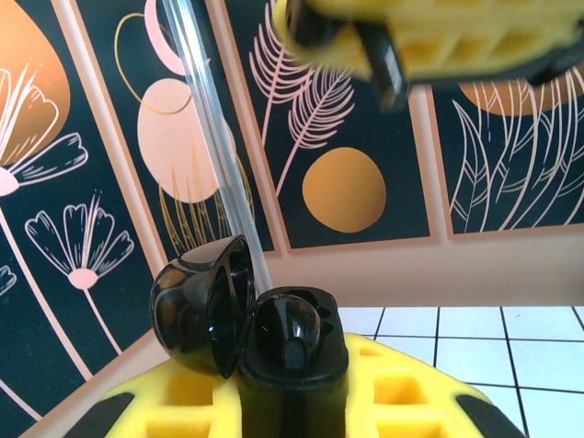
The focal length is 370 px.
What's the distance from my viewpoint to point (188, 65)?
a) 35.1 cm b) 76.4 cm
b
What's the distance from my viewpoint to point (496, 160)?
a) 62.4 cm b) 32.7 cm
a
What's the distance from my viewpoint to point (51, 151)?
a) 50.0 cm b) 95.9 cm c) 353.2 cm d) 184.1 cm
a
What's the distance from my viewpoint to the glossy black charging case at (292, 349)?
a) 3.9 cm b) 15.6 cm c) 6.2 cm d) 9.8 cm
c
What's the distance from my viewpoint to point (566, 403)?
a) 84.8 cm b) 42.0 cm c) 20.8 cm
b
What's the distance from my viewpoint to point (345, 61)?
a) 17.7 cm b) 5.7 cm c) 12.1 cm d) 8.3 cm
d
